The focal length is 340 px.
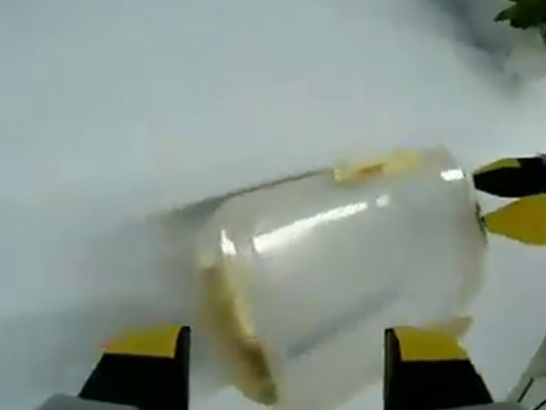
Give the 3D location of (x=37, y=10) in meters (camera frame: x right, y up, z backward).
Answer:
(-0.168, 0.128, -0.159)

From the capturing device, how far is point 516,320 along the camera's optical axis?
13.97 inches

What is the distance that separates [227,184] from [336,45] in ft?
0.548

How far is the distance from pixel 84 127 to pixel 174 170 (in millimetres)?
62

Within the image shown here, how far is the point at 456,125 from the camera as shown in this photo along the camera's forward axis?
0.341 metres

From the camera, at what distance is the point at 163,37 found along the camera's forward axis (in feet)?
0.657

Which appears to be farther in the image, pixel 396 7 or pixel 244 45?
pixel 396 7

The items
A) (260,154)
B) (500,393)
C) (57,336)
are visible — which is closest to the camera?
(57,336)

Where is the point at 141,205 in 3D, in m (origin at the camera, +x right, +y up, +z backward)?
(-0.075, -0.001, -0.182)

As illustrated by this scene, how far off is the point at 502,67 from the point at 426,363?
0.610 metres

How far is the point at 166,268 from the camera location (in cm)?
18.3

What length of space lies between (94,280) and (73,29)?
16.1 centimetres

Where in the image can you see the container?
(342,265)

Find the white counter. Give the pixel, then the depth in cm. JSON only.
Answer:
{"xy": [26, 98], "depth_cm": 15.5}

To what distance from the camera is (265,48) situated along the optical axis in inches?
9.27

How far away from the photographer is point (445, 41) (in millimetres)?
372

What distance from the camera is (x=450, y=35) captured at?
15.13 inches

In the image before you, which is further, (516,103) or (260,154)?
(516,103)

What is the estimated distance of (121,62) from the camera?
0.608ft
